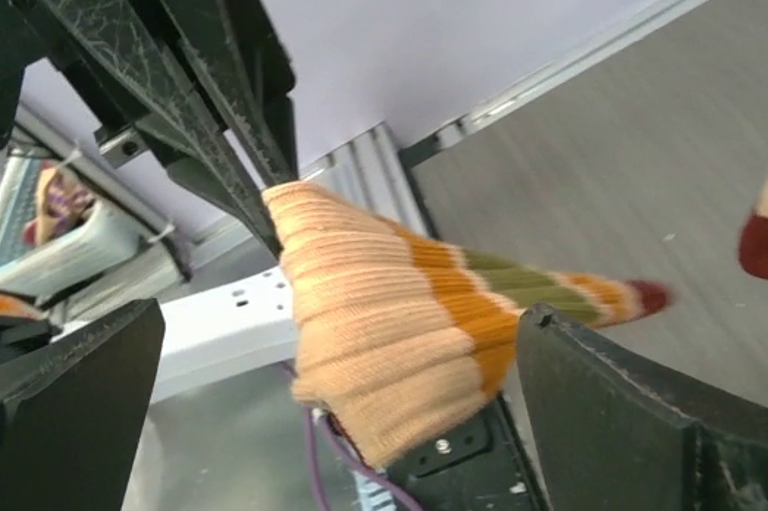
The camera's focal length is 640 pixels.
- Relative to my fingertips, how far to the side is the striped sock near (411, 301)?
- 2.0 cm right
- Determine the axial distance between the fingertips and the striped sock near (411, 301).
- 0.9 cm
